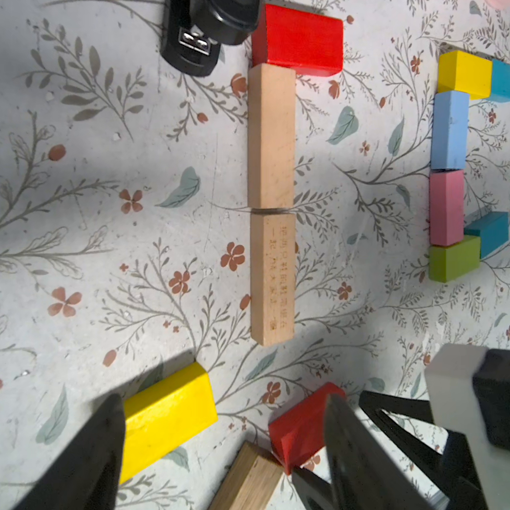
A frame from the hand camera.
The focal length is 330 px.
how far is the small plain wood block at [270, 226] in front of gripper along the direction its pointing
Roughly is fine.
Around 11 cm
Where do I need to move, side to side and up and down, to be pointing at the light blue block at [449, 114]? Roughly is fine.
Right: 19 cm, up: 4 cm
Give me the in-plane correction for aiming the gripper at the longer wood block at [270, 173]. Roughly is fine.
Right: 3 cm, up: 3 cm
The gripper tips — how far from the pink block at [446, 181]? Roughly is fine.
Around 28 cm
